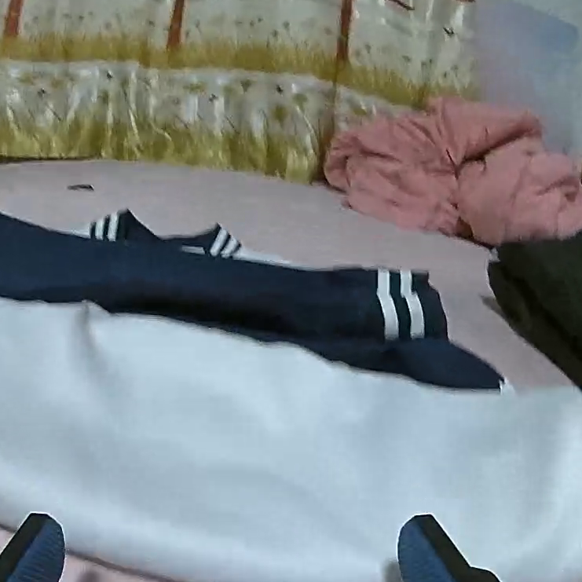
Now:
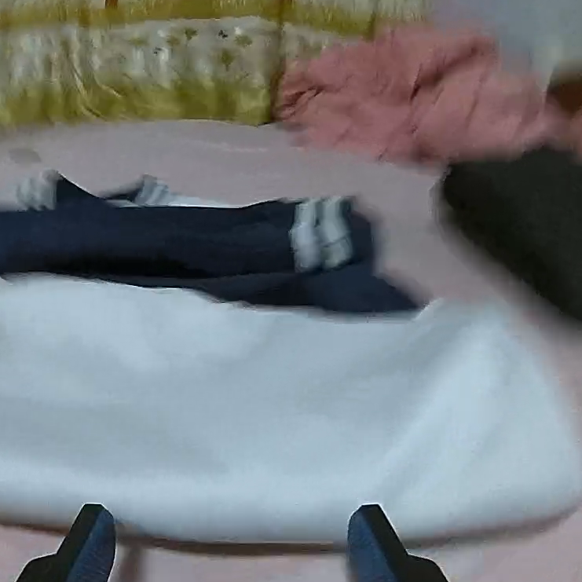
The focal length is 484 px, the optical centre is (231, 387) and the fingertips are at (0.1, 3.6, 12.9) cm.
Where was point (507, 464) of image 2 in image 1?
out of view
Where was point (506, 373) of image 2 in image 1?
out of view
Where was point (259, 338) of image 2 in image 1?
[369, 402]
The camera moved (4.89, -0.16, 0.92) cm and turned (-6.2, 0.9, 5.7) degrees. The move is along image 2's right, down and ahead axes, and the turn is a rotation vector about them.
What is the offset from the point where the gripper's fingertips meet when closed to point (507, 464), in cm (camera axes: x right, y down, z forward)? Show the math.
Same point in image 1: out of view, so can't triangulate
Depth by eye: about 13.5 cm
Right of the camera: about 8.8 cm
Down from the camera: about 2.4 cm
Offset = (right, down, depth) - fingertips = (8.8, 2.4, 13.5) - (0.1, 3.6, 12.9) = (8.7, -1.2, 0.6) cm
Is that point where the fingertips would close? no
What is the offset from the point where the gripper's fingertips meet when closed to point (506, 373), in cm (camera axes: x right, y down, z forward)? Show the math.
Same point in image 1: out of view, so can't triangulate
Depth by eye: about 15.0 cm
Right of the camera: about 9.6 cm
Down from the camera: about -0.5 cm
Offset = (right, down, depth) - fingertips = (9.6, -0.5, 15.0) - (0.1, 3.6, 12.9) = (9.5, -4.1, 2.1) cm
Is that point where the fingertips would close? no
